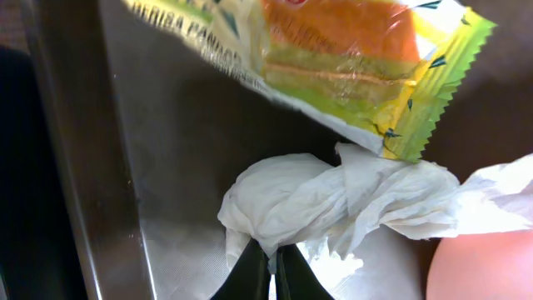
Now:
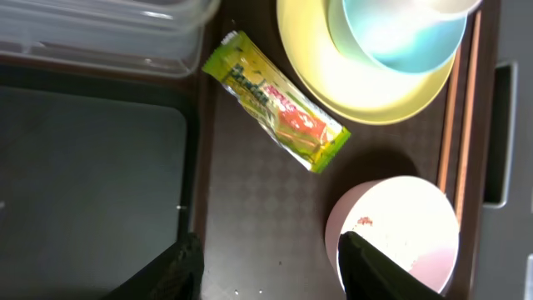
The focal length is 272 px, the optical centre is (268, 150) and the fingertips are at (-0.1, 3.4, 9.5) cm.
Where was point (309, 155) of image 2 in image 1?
[370, 112]
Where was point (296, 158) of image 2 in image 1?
[330, 128]
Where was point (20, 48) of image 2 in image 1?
out of view
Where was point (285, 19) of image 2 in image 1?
out of view
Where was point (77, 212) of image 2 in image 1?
out of view
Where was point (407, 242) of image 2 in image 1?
out of view
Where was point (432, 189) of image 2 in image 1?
out of view
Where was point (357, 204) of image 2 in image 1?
out of view
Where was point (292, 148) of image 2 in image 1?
[314, 103]
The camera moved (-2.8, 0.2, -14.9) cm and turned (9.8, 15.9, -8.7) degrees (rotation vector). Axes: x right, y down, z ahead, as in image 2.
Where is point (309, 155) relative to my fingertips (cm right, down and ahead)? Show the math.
In image 1: (370, 112)
Lens distortion: small
Without the rotation = (370, 112) rotated by (-9.8, -15.9, 8.7) degrees = (291, 169)
Disparity in x = 291 - 309 = -18 px
Pixels from centre = 291 - 268 = 23 px
Depth = (focal length × move right - pixels from centre × move ahead) / disparity = (272 × (-2.8) - 23 × (-14.9)) / (-18) = (-761.6 - (-342.7)) / (-18) = -418.9 / (-18) = 23.3 cm
Right of the camera = (x - centre x) × depth / focal length = (309 - 268) × 23.3 / 272 = 3.5 cm
Down from the camera = (y - centre y) × depth / focal length = (155 - 150) × 23.3 / 272 = 0.4 cm
Offset = (right, down, depth) - fingertips = (3.5, 0.4, 23.3) - (-0.1, 3.4, 9.5) = (3.6, -3.0, 13.8) cm
If I closed now, would that point be between the fingertips? no
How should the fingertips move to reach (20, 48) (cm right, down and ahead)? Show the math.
In image 1: out of view, so can't triangulate
Estimated depth ≈ 18.6 cm
Right of the camera ≈ -17.2 cm
Down from the camera ≈ -7.1 cm
Offset = (right, down, depth) - fingertips = (-17.2, -7.1, 18.6) - (-0.1, 3.4, 9.5) = (-17.1, -10.5, 9.1) cm
If I closed now, would that point be between the fingertips? no
